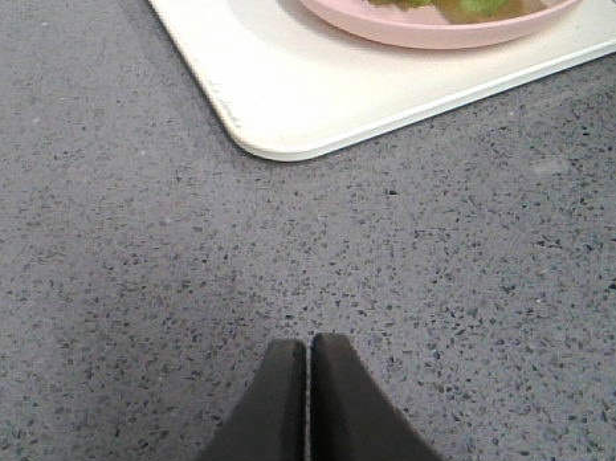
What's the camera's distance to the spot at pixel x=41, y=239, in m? about 0.281m
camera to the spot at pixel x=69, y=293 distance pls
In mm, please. about 261mm
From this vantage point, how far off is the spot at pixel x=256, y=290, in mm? about 259mm
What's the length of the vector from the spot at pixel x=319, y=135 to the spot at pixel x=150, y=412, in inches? about 6.0in
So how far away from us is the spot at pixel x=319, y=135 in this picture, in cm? about 31.6cm
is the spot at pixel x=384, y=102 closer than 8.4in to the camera no
